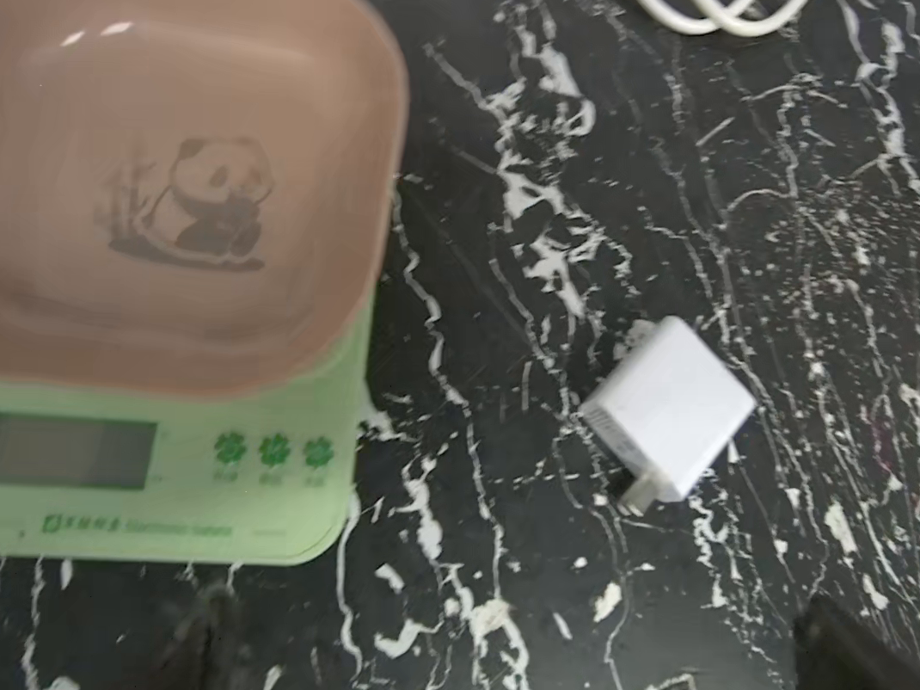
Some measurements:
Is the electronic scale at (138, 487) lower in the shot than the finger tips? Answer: no
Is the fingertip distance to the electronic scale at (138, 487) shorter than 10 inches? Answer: yes
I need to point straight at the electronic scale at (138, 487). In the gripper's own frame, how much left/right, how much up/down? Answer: left by 5.0 inches / down by 2.0 inches
